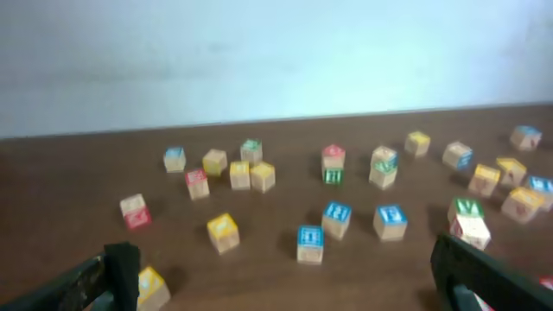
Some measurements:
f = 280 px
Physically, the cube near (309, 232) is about 45 millimetres in length.
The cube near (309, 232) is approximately 31 millimetres in width.
